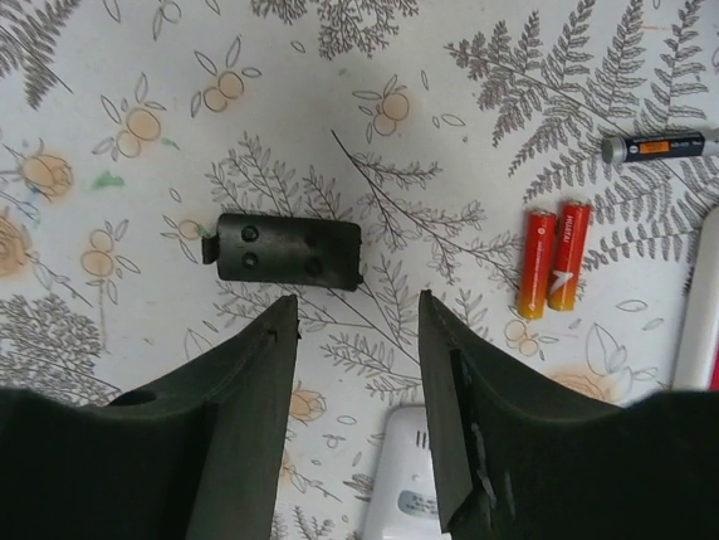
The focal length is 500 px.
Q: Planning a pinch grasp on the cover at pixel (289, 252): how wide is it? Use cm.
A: Approximately 2.6 cm
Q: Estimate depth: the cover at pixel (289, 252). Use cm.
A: Approximately 19.1 cm
